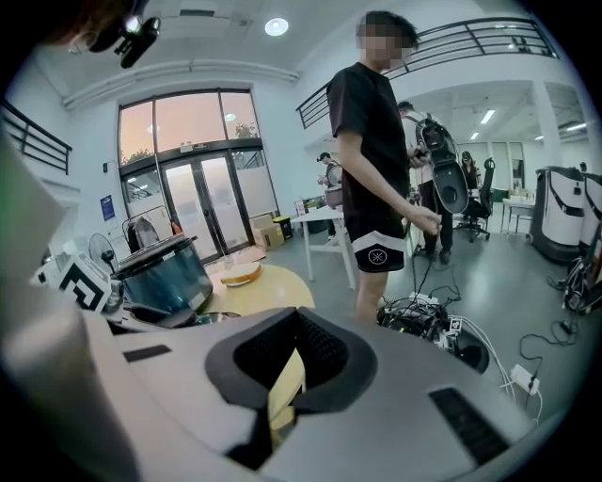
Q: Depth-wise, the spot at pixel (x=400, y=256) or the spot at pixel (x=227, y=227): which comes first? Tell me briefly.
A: Going with the spot at pixel (x=400, y=256).
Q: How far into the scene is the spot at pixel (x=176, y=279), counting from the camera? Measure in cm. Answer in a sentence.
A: Its depth is about 26.8 cm.
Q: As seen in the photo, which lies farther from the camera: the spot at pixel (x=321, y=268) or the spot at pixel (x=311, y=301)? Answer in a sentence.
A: The spot at pixel (x=321, y=268) sits farther back.
